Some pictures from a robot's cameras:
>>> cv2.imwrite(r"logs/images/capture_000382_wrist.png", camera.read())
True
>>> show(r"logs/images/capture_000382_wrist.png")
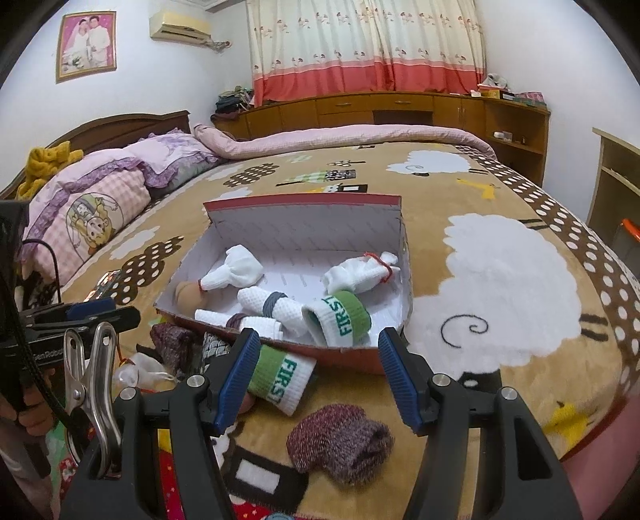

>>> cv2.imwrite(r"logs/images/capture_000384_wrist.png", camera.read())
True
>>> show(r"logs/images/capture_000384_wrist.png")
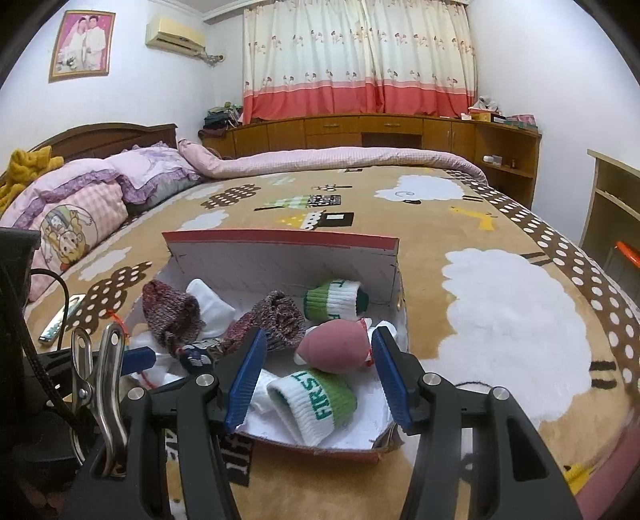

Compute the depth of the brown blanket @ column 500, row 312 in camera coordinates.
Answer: ~23.0 cm
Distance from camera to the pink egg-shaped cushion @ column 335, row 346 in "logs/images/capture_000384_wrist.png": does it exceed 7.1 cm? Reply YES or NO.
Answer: YES
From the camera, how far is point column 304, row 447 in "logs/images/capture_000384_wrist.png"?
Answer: ~11.7 cm
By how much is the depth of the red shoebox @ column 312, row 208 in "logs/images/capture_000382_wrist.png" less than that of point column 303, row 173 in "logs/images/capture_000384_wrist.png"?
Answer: 73.3 cm
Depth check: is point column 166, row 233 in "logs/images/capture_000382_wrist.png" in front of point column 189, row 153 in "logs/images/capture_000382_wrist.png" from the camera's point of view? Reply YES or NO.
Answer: YES
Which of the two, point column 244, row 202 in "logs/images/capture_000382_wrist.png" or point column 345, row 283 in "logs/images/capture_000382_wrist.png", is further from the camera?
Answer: point column 244, row 202 in "logs/images/capture_000382_wrist.png"
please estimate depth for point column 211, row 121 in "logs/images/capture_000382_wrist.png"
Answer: ~219.4 cm
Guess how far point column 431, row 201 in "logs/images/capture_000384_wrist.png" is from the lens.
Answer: ~57.6 cm
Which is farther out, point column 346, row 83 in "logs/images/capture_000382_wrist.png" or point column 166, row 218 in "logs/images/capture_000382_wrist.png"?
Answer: point column 346, row 83 in "logs/images/capture_000382_wrist.png"
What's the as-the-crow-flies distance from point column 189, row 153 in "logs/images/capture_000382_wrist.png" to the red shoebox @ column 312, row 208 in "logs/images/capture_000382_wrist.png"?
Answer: ~114.0 cm
